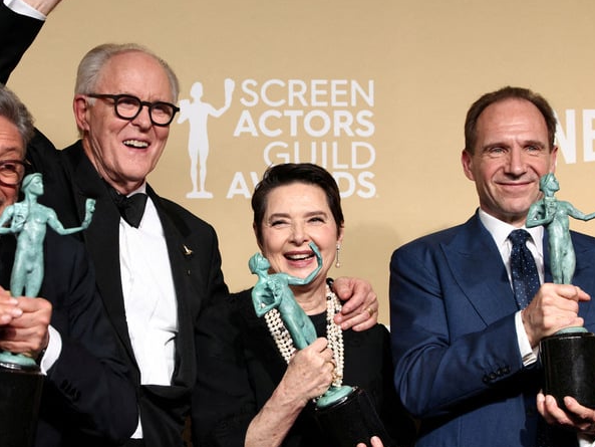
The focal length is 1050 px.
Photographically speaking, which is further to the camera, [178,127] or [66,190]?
[178,127]

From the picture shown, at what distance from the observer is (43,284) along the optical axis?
2235 millimetres

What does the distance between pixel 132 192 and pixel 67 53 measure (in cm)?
108

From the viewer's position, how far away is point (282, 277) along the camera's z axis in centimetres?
229

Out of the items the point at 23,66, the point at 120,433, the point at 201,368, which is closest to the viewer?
the point at 120,433

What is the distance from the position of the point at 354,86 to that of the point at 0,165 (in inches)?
72.8

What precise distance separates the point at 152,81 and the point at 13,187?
2.27 feet

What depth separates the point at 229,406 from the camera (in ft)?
8.38

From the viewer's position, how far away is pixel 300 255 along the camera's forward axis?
2564 mm

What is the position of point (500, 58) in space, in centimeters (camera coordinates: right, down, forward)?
(74, -60, 384)

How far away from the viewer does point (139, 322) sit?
2.65 metres

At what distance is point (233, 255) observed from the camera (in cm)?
372

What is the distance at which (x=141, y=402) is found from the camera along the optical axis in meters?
2.57

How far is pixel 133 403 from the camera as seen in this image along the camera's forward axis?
225 centimetres

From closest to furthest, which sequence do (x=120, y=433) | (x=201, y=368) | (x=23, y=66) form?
(x=120, y=433) → (x=201, y=368) → (x=23, y=66)

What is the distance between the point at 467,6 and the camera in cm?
385

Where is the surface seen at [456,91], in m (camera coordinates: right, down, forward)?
(0.57, -0.47, 3.80)

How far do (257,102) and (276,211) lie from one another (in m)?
1.19

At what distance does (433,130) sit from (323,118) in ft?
1.31

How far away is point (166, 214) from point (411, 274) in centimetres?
71

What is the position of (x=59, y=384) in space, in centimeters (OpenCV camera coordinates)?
(-48, 32, 208)

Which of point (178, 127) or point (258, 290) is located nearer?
point (258, 290)

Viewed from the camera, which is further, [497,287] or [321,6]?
[321,6]
